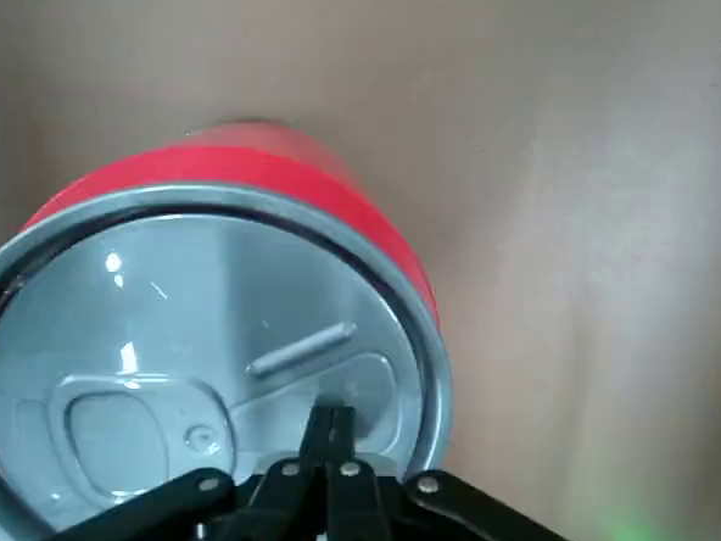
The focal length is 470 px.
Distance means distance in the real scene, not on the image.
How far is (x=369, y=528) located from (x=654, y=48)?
389 mm

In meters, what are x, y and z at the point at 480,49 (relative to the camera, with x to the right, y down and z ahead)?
(0.082, -0.152, 0.325)

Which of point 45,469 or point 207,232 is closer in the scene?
point 207,232

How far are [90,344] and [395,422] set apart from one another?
100 mm

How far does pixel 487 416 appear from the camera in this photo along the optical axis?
0.423 metres

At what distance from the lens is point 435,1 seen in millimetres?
312

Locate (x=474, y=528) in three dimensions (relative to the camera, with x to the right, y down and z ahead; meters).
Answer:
(0.022, 0.049, 0.088)

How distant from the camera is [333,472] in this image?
0.362 ft

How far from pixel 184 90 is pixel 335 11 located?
0.364ft

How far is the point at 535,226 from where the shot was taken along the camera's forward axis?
0.370 metres

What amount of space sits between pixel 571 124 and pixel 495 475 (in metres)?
0.321

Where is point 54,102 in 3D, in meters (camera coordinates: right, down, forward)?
(-0.197, -0.108, 0.303)

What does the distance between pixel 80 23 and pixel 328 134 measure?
165 mm

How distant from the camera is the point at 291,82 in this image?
1.039 ft

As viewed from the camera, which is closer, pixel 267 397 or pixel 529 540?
pixel 529 540

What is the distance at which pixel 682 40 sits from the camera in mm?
339

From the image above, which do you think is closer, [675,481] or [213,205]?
[213,205]

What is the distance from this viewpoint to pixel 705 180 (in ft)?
1.232

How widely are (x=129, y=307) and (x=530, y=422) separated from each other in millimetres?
390

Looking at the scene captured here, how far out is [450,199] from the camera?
1.166 ft

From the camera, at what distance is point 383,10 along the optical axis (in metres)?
0.310

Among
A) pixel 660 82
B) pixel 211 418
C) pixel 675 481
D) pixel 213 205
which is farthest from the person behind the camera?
pixel 675 481

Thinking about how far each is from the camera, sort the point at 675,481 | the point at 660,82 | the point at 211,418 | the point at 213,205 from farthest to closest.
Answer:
1. the point at 675,481
2. the point at 660,82
3. the point at 211,418
4. the point at 213,205
